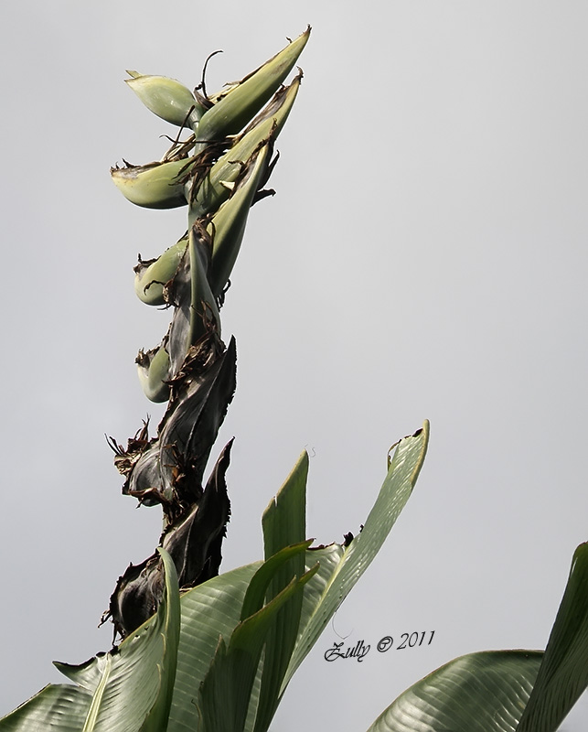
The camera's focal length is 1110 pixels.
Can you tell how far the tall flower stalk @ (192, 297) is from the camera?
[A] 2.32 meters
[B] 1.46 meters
A
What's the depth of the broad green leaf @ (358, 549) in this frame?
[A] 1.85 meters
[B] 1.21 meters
A
